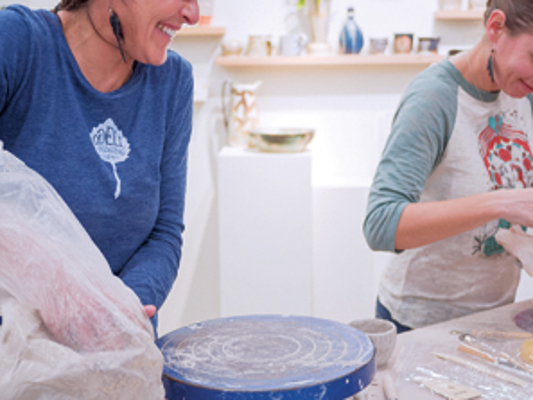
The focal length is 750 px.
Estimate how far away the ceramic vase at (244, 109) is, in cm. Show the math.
Endpoints: (242, 83), (238, 147)
Real span: about 33.5 cm
Apparent span = sqrt((242 - 238)^2 + (147 - 83)^2) = 64 px
Distance = focal length * real span / apparent span = 750 * 33.5 / 64 = 392.6 cm
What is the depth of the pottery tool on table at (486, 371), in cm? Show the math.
Endpoints: (435, 352), (526, 384)
Real span: about 16.8 cm
Apparent span = sqrt((526 - 435)^2 + (384 - 352)^2) = 96 px
Distance = focal length * real span / apparent span = 750 * 16.8 / 96 = 131.2 cm
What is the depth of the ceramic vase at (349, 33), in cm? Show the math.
Endpoints: (351, 7), (350, 54)
Real span: about 24.6 cm
Apparent span = sqrt((351 - 350)^2 + (54 - 7)^2) = 47 px
Distance = focal length * real span / apparent span = 750 * 24.6 / 47 = 392.6 cm
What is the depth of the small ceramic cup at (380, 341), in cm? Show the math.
Endpoints: (356, 320), (387, 367)
Real span: about 10.1 cm
Apparent span = sqrt((387 - 356)^2 + (367 - 320)^2) = 56 px
Distance = focal length * real span / apparent span = 750 * 10.1 / 56 = 135.3 cm
